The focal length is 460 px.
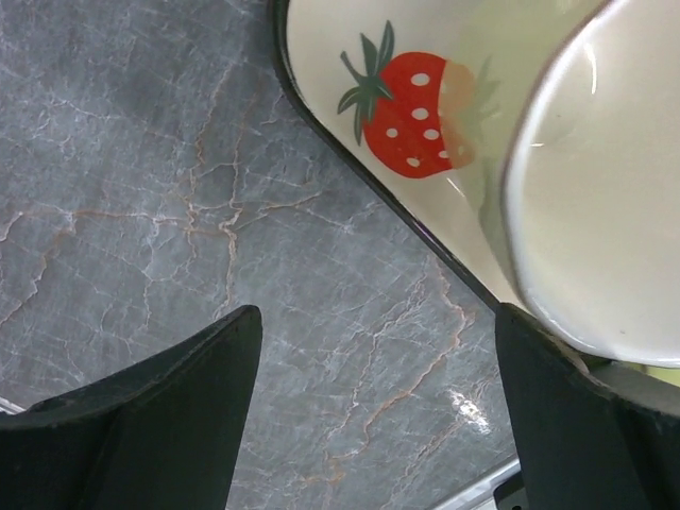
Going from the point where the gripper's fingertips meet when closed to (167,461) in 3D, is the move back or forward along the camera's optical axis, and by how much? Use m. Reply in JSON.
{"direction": "back", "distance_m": 0.063}

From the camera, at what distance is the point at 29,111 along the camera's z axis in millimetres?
188

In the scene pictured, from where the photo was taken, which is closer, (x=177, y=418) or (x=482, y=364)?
(x=177, y=418)

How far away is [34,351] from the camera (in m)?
0.24

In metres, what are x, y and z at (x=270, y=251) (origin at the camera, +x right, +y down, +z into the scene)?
(-0.031, -0.002, 0.213)

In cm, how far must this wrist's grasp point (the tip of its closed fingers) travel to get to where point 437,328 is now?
9.2

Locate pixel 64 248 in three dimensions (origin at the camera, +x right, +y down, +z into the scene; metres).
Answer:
(-0.123, -0.003, 0.216)

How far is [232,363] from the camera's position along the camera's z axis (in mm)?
121

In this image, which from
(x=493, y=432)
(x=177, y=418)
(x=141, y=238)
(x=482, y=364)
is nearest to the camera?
(x=177, y=418)

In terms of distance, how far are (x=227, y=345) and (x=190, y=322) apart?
124 mm

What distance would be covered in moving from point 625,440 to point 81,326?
0.24 m

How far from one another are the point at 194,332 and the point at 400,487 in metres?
0.17

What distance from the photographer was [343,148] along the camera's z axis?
0.562 feet

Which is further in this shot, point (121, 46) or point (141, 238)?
point (141, 238)

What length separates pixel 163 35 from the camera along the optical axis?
172 millimetres

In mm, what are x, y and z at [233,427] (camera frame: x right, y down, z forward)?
(-28, 45, 123)

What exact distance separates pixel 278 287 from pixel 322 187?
0.06 metres

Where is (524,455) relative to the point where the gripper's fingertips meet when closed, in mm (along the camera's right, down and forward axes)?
(36, 33, -33)

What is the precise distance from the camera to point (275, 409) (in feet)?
0.86

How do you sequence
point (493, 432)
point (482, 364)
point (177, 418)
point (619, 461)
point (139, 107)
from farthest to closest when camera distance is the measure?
point (493, 432) > point (482, 364) > point (139, 107) > point (177, 418) > point (619, 461)

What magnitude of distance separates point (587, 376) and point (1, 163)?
225 millimetres

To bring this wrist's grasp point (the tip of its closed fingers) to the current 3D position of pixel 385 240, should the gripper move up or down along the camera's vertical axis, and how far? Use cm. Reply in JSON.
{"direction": "up", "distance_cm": 2.6}

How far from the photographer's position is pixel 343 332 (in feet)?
0.77

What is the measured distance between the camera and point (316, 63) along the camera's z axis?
162mm

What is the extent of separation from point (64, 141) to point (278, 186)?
86mm

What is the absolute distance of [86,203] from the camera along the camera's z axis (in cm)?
20.5

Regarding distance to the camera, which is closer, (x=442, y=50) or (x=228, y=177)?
(x=442, y=50)
